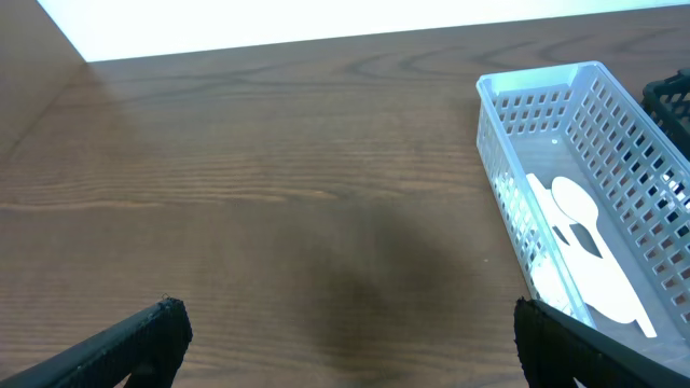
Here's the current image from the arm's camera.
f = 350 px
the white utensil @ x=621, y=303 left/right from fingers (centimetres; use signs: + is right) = 23.5
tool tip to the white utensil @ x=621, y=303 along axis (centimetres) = 15.5
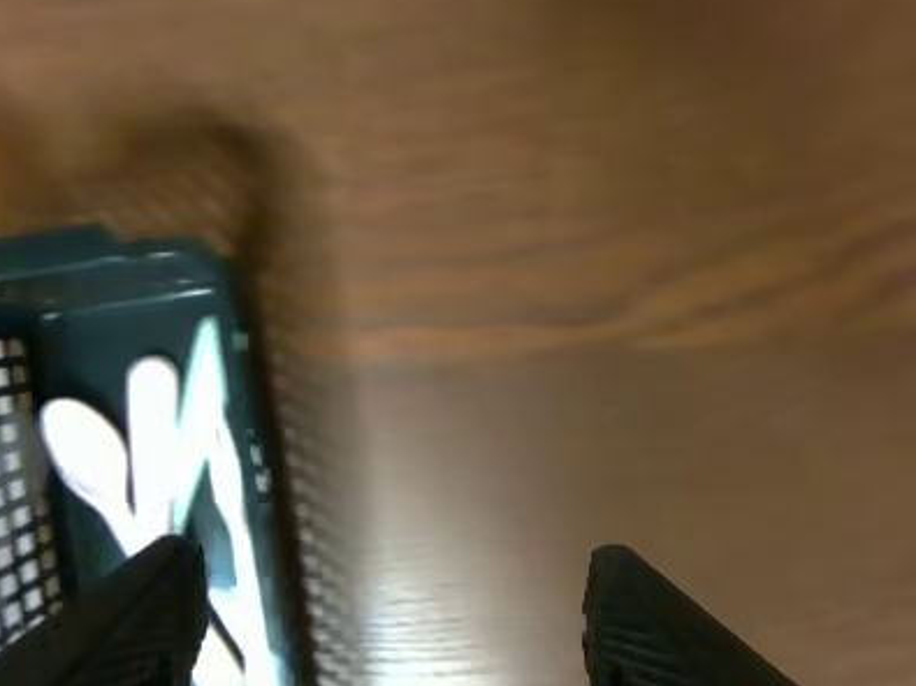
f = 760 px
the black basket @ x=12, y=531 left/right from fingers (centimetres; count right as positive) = -16.3
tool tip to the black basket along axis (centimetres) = 18.2
